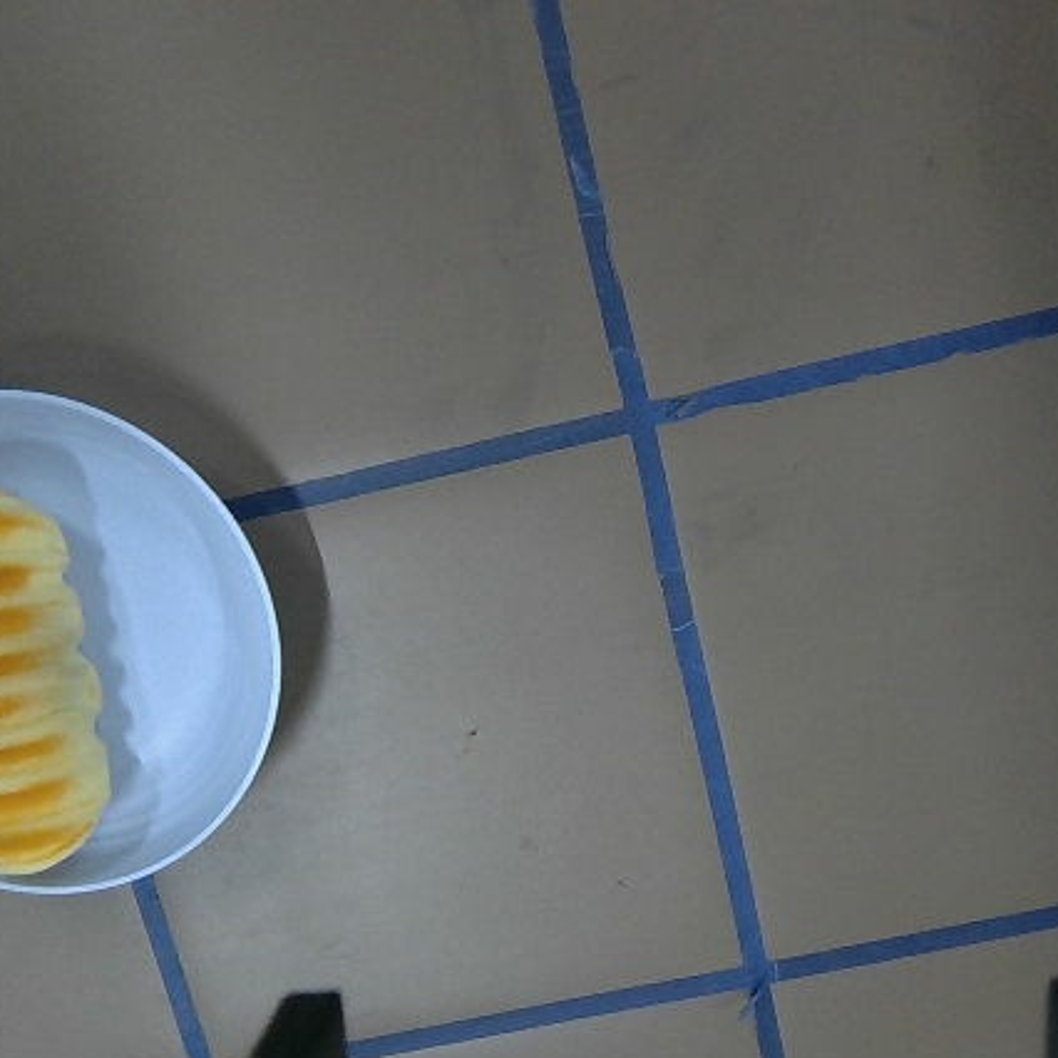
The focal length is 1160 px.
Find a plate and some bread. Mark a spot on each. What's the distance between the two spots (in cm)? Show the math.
Plate: at (165, 572), depth ≈ 46.0 cm
Bread: at (6, 689), depth ≈ 42.9 cm
Difference in the image plane ≈ 6.5 cm
Depth difference = 46.0 − 42.9 = 3.1 cm
Distance = √(difference in the image plane² + depth difference²) = √(6.5² + 3.1²) = 7.2 cm
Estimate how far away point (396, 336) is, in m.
0.44
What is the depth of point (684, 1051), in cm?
49.7
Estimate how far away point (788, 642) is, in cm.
46.0
